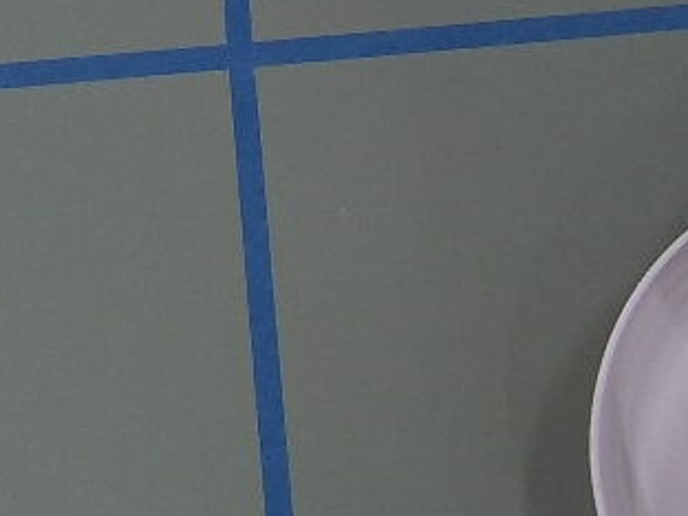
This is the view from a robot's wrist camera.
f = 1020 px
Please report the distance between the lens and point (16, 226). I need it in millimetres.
390
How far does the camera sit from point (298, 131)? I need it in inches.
15.4
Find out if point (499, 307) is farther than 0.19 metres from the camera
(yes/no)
yes
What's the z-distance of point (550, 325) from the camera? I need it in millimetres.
387
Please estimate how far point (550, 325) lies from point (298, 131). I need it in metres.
0.121
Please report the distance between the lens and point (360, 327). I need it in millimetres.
387
